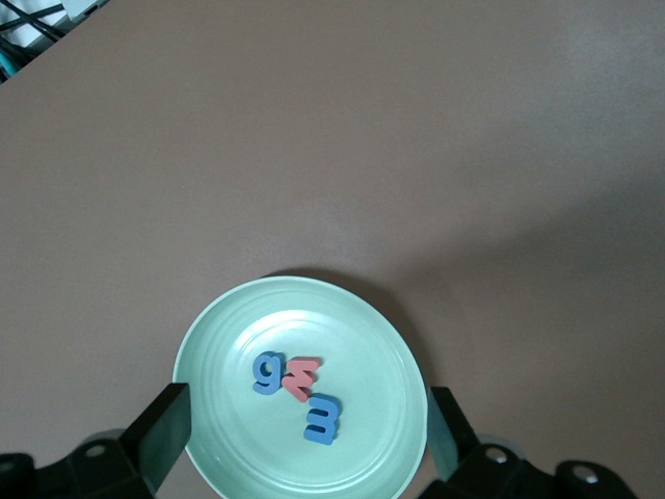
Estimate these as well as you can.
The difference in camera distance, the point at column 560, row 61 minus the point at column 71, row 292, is -9.6 cm.
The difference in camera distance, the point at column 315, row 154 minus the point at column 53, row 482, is 20.9 cm.
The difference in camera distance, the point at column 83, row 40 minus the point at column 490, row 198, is 5.6 cm.
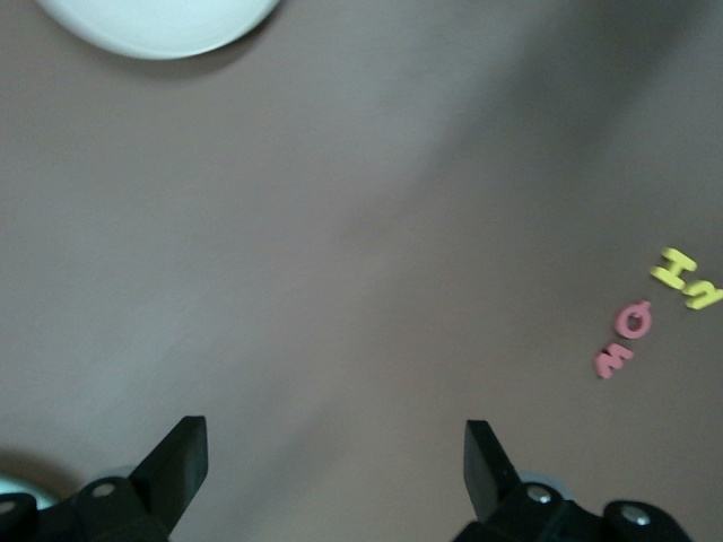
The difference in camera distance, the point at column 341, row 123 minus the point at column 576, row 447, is -6.7 cm.
